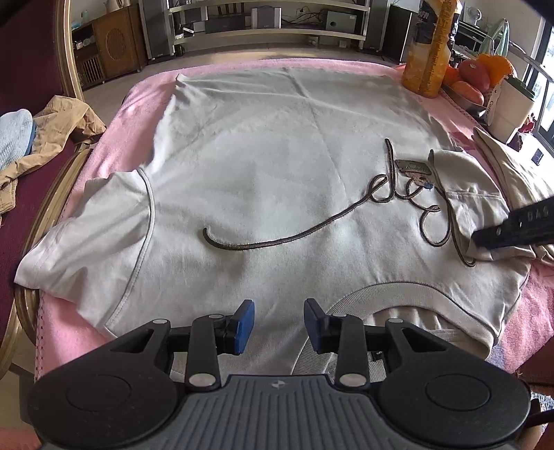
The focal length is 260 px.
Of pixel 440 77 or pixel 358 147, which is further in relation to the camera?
pixel 440 77

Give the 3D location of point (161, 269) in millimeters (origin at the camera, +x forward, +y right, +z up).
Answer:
(176, -87, -19)

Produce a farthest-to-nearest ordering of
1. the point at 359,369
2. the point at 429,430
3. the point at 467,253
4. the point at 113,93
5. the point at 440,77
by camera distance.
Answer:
the point at 113,93
the point at 440,77
the point at 467,253
the point at 359,369
the point at 429,430

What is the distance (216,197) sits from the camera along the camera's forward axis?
21.8 cm

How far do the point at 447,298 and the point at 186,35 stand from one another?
7.928 ft

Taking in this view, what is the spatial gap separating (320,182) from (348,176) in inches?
1.25

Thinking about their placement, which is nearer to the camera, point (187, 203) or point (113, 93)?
point (187, 203)

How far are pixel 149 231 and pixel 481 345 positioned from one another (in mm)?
287

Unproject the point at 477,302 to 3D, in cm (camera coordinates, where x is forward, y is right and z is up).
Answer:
(17.3, 17.5, -5.2)

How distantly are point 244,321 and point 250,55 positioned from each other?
209.9 centimetres

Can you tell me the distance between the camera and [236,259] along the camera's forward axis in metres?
0.184

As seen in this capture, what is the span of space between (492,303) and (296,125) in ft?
0.965

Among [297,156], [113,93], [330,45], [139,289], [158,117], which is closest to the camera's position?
[139,289]

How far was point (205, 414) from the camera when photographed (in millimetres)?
47

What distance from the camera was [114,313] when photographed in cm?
15.3

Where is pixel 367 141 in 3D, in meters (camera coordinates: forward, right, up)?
(0.284, 0.107, 0.126)

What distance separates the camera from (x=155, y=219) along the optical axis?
0.657ft

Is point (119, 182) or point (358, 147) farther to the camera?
point (358, 147)

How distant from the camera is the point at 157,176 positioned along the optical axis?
23.0 centimetres

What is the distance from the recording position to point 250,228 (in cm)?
19.9

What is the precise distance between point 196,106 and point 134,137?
105 mm

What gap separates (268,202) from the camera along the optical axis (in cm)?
21.6

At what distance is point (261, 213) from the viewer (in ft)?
0.686
